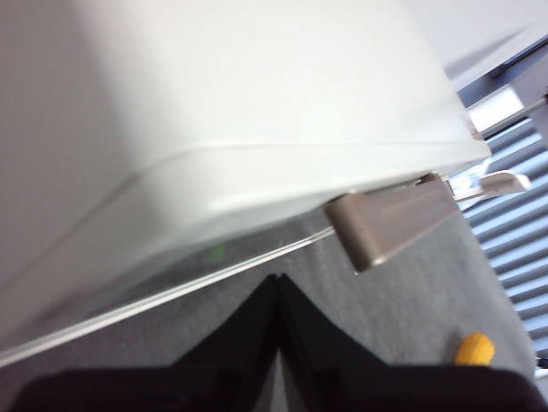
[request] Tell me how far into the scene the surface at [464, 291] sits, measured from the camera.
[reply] 0.758 metres.
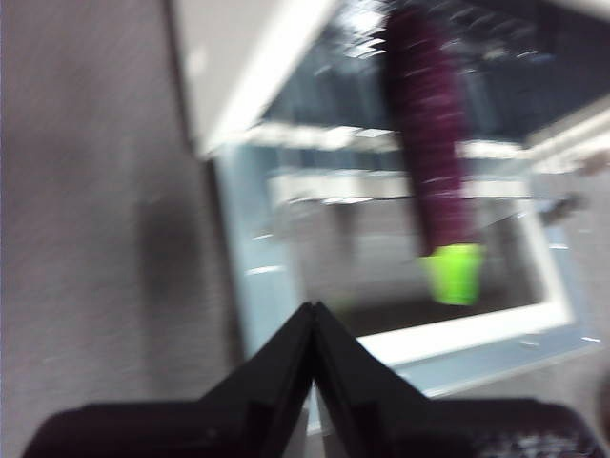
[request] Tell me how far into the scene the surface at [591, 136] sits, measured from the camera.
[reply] 0.340 metres.
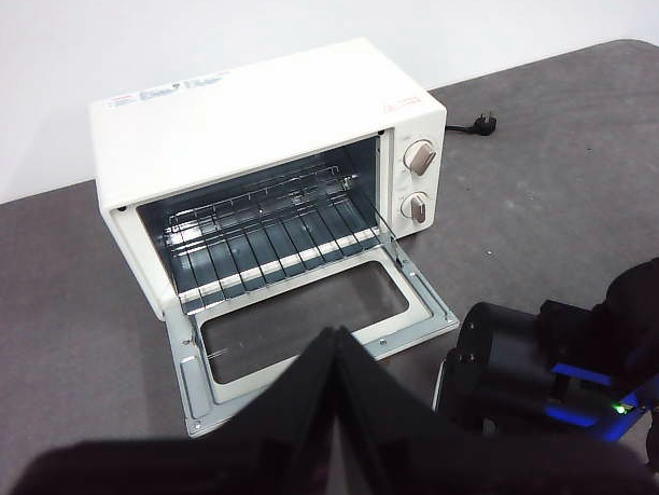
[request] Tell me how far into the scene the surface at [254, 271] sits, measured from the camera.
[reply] 0.584 metres.
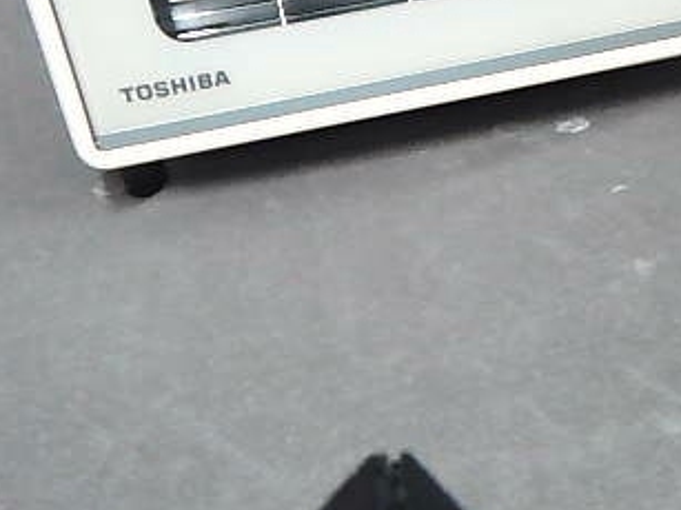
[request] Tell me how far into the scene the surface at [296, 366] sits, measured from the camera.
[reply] 0.326 metres.
